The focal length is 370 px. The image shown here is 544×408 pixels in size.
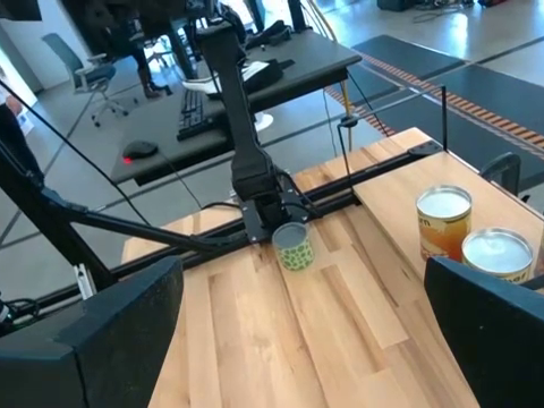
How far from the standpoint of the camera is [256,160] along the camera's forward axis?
657mm

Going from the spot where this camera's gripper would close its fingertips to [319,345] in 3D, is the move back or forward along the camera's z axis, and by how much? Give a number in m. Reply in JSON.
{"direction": "forward", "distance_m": 0.419}

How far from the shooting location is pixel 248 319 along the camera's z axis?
601 mm

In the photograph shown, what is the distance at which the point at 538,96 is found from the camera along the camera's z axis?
90.85 inches

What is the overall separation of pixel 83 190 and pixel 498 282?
3.387 metres

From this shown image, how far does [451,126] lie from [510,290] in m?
2.561

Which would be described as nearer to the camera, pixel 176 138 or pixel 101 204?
pixel 176 138

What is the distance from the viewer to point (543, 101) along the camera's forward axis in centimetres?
226.3

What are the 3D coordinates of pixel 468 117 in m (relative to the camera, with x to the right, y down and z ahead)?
(1.271, -0.560, 2.359)

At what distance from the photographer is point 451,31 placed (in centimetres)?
360.3

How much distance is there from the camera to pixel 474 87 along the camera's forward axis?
8.638ft

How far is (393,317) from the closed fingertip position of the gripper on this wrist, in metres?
0.472

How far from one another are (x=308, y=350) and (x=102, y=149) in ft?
11.360

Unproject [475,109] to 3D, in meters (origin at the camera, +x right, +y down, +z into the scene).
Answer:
(1.343, -0.624, 2.407)

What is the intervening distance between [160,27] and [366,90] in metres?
2.978

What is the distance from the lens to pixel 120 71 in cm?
455.4

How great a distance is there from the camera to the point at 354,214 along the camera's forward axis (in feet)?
2.364

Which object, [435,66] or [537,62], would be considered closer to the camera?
[537,62]

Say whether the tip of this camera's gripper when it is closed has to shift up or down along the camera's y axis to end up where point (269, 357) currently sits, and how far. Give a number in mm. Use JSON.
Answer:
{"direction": "down", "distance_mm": 207}

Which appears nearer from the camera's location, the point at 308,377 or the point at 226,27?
the point at 308,377

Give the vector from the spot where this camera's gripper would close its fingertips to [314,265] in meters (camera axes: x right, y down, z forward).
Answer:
(0.064, 0.090, 0.540)

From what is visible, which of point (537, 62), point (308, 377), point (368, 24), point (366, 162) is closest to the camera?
point (308, 377)

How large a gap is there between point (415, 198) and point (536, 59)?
2.866 meters

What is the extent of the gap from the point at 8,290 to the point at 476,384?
2.830 m

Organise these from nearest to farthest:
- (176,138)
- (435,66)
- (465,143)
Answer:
(176,138) → (465,143) → (435,66)

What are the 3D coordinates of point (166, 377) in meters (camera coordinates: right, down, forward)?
(-0.163, 0.268, 0.562)

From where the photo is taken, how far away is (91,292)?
2.187 ft
